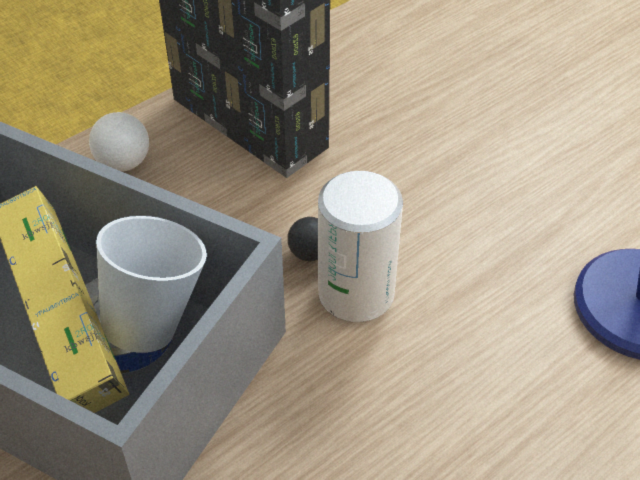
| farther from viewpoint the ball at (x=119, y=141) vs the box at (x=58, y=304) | the ball |
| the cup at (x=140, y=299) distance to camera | 687 mm |
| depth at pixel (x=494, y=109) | 993 mm |
